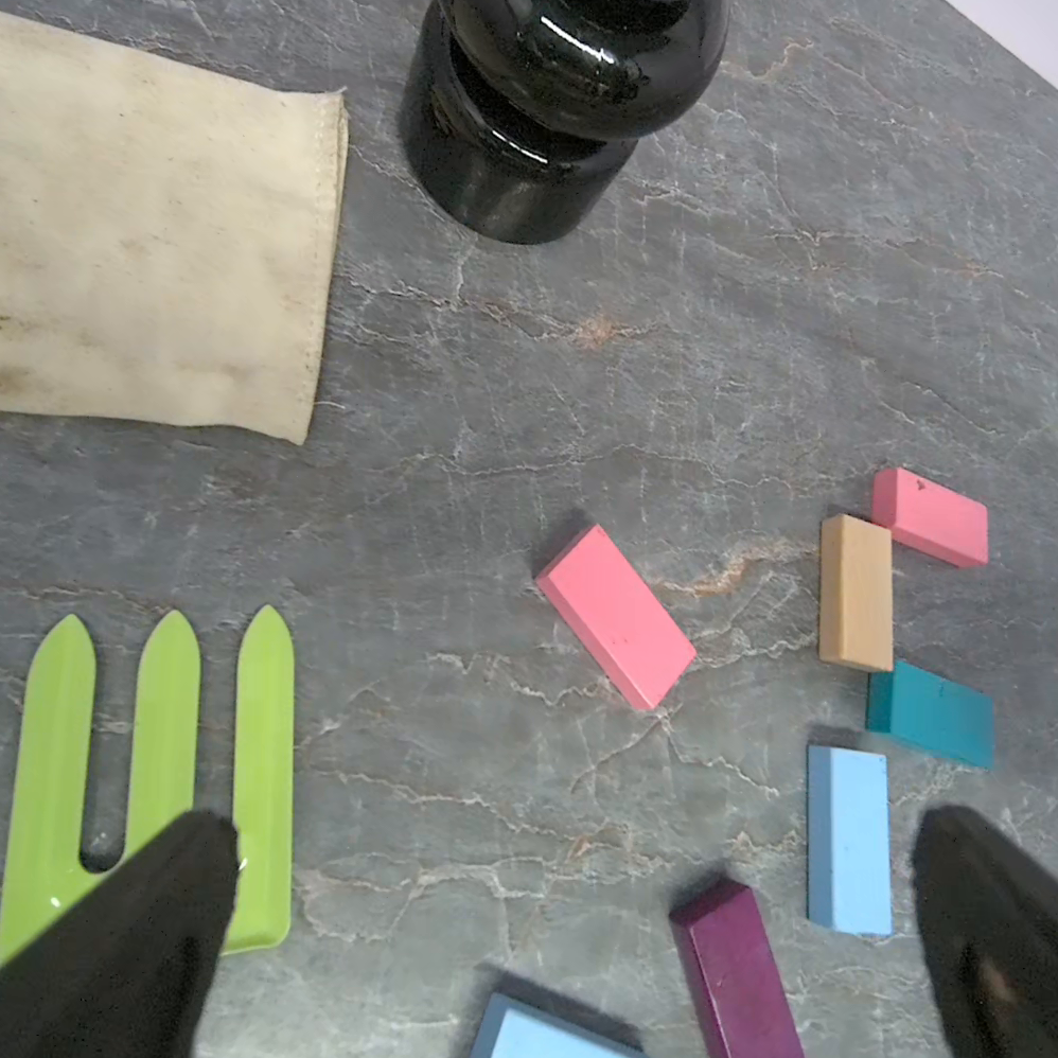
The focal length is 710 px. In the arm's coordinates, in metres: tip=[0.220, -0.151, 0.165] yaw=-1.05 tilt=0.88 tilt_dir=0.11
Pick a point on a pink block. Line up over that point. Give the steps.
Pink block: at (589, 582)
Spot straight below the gripper: (348, 757)
Offset right in the image: about 0.078 m
Offset up in the image: about 0.054 m
Image right, in the arm's axes = (cos(yaw), sin(yaw)) = (cos(-1.05), sin(-1.05)) = (0.498, -0.867)
Image up, in the arm's axes = (-sin(yaw), cos(yaw)) = (0.867, 0.498)
Move = offset right * image right + offset up * image up = 0.078 * (0.498, -0.867) + 0.054 * (0.867, 0.498) = (0.086, -0.041) m
New position = tip + move = (0.220, -0.151) + (0.086, -0.041) = (0.306, -0.192) m
Distance to move = sqrt(0.086^2 + (-0.041)^2) = 0.095 m
Lined up already (within 0.02 m)? 0.095 >= 0.02, so no
